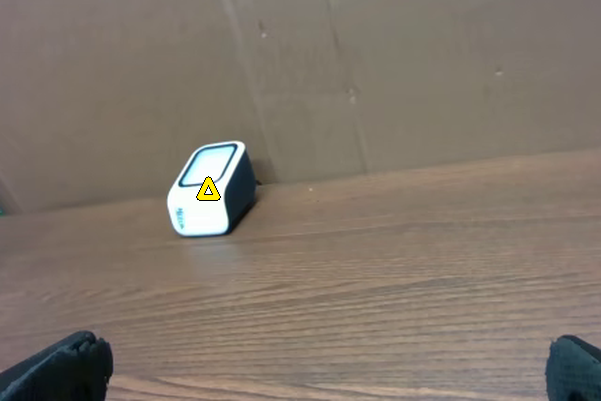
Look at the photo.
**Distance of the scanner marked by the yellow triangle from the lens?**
22.5 inches

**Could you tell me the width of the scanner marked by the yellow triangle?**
4.8 inches

